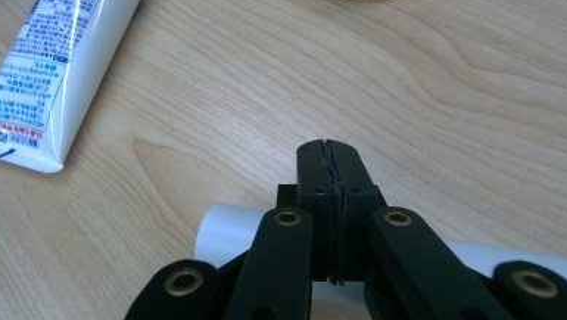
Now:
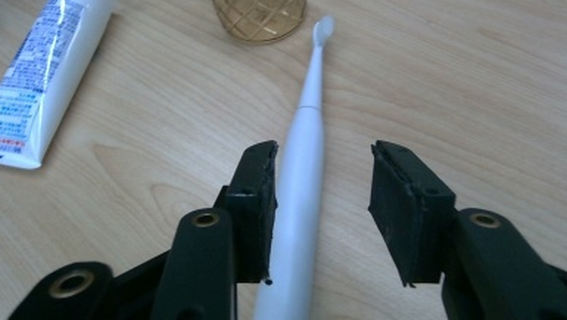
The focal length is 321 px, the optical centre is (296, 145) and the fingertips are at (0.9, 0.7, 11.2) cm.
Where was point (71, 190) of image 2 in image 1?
[103, 207]
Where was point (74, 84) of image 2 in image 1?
[109, 52]
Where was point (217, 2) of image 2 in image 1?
out of view
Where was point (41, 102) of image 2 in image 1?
[65, 76]
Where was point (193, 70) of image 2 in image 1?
[272, 36]
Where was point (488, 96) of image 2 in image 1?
out of view
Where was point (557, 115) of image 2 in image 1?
out of view
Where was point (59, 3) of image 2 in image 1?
out of view
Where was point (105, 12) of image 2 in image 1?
out of view
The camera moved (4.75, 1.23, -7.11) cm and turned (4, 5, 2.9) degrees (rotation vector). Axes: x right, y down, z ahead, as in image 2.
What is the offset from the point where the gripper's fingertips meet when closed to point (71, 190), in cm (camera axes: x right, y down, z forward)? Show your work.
Match in image 1: (103, 207)
Lens distortion: small
Corrected for the turn = (103, 207) rotated by (-4, -5, -2.9) degrees = (63, 246)
Parallax in y = 246 - 190 = 56 px
Pixels from centre = 246 - 145 = 101 px
Depth = (focal length * move down - pixels from centre * move ahead) / parallax = (321 * 1.23 - 101 * (-7.11)) / 56 = (394.83 - (-718.11)) / 56 = 1112.94 / 56 = 19.9 cm
Right of the camera ≈ -14.2 cm
Down from the camera ≈ 2.8 cm
Offset = (right, down, depth) - fingertips = (-14.2, 2.8, 19.9) - (0.9, 0.7, 11.2) = (-15.1, 2.1, 8.7) cm
If I closed now, would that point be between the fingertips? no
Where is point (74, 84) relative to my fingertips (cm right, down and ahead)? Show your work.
Match in image 1: (109, 52)
Lens distortion: small
Corrected for the turn = (109, 52) rotated by (-4, -5, -2.9) degrees = (69, 82)
Parallax in x = 69 - 74 = -5 px, too small to triangulate
Depth by eye ≈ 23.0 cm
Right of the camera ≈ -16.1 cm
Down from the camera ≈ -4.4 cm
Offset = (right, down, depth) - fingertips = (-16.1, -4.4, 23.0) - (0.9, 0.7, 11.2) = (-17.0, -5.1, 11.8) cm
If I closed now, would that point be between the fingertips? no
